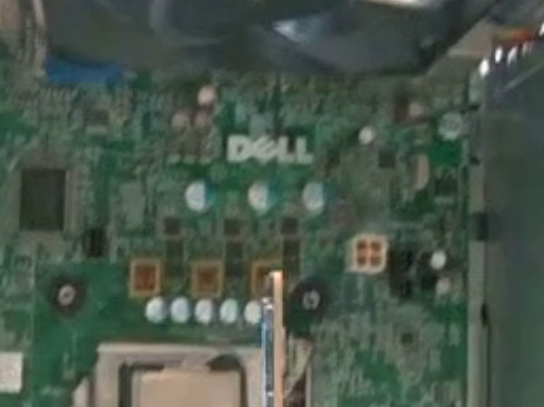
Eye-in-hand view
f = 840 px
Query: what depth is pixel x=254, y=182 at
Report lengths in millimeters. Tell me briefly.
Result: It's 261 mm away.
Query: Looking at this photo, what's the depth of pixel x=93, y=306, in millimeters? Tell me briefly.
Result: About 252 mm from the camera.
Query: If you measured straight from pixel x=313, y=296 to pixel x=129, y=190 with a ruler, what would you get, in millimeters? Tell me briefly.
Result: Straight line: 65 mm.
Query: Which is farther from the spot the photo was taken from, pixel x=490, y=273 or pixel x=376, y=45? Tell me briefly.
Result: Pixel x=490, y=273 is more distant.
